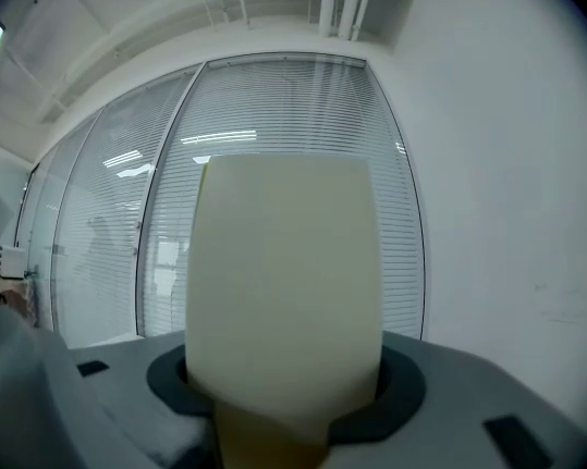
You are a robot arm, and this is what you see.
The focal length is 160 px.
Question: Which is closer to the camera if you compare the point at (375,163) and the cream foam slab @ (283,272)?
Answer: the cream foam slab @ (283,272)

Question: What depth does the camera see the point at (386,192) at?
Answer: about 58.6 cm

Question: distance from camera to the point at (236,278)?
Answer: about 5.9 cm

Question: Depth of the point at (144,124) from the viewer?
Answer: about 66.0 cm

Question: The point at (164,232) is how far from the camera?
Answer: about 53.4 cm

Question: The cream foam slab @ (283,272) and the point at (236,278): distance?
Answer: about 1.8 cm

